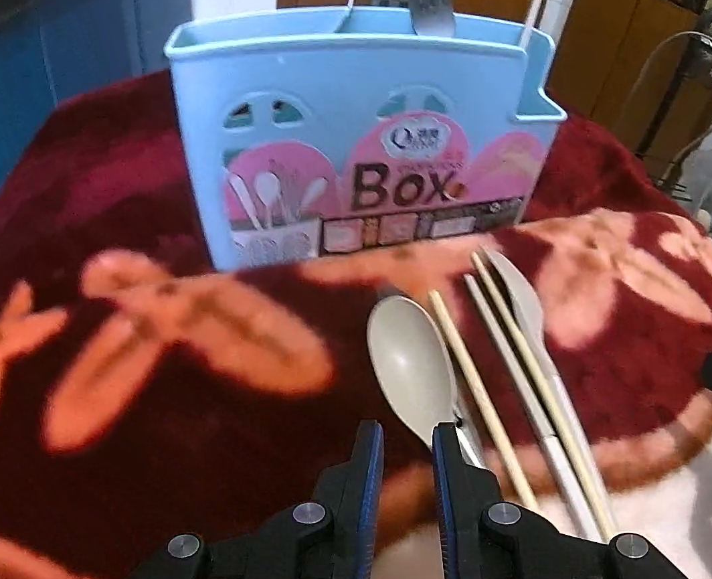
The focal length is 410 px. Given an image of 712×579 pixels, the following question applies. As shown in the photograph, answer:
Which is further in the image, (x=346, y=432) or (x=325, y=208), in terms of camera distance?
(x=325, y=208)

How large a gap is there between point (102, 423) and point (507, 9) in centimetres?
148.1

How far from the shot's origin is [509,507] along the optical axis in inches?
2.82

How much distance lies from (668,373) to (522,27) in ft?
0.693

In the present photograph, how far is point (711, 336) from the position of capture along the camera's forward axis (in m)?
0.183

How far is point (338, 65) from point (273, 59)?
0.024m

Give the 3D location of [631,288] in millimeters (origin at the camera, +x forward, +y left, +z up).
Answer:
(204, -160, 4)

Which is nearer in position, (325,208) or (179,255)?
(325,208)

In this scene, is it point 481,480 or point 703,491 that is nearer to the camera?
point 481,480

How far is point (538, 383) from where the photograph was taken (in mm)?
158

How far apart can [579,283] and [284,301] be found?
0.155 m

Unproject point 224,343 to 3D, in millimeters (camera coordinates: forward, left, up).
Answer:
(169, 56, -22)

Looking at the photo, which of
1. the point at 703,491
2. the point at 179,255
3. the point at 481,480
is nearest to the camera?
the point at 481,480

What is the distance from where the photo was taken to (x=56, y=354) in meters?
0.160

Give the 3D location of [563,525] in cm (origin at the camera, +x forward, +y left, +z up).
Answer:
(12.3, -7.6, -8.8)

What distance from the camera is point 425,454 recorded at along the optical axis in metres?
0.143

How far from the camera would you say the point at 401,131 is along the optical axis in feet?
0.544

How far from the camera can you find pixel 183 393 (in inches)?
6.05

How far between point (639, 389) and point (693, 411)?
3.9 cm

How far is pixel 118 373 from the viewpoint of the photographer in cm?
15.7

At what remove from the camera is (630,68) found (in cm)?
71.4

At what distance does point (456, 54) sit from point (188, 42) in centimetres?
11.8

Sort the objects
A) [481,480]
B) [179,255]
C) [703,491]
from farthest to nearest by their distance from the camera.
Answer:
[179,255], [703,491], [481,480]
